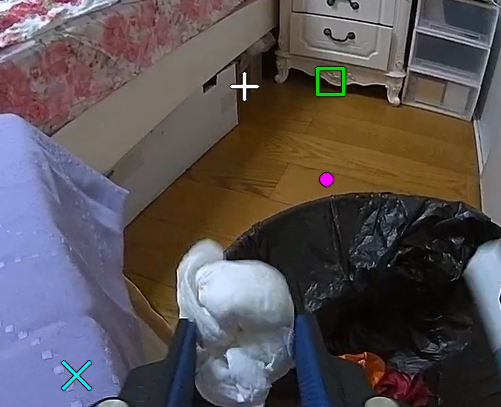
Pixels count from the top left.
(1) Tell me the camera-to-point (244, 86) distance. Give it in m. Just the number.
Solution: 1.61
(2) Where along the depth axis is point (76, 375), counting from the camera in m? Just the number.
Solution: 0.13
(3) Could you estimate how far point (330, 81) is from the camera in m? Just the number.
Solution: 1.66
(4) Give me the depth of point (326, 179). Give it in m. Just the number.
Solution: 1.25
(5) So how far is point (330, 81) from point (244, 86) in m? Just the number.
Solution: 0.36
